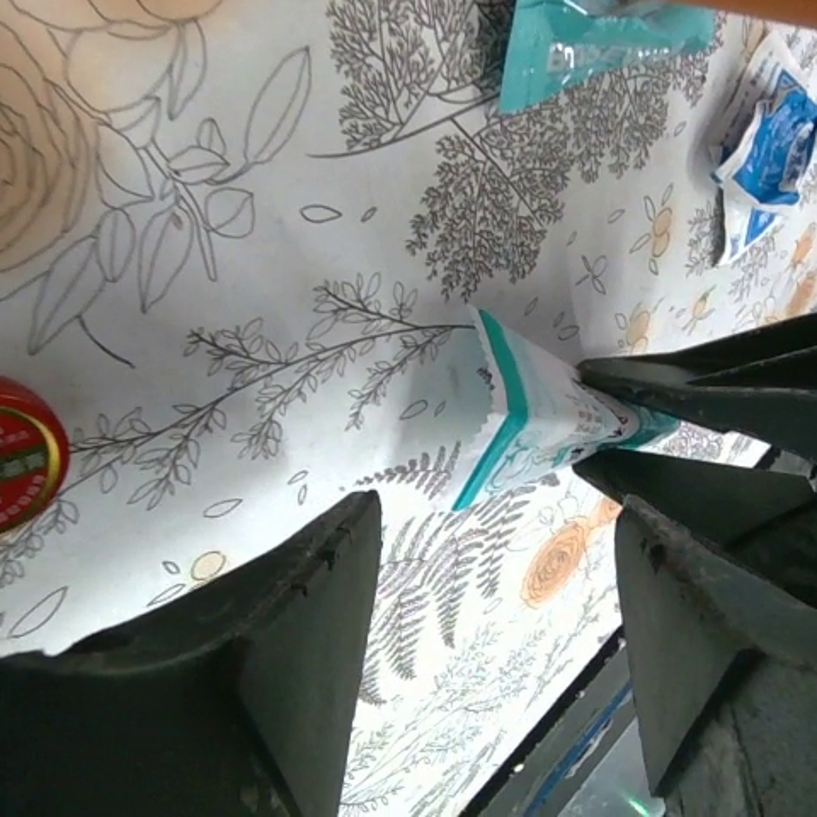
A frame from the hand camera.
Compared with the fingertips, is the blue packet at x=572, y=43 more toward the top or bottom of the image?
top
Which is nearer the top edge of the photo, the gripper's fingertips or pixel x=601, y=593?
the gripper's fingertips
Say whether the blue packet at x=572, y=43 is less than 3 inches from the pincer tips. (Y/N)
N
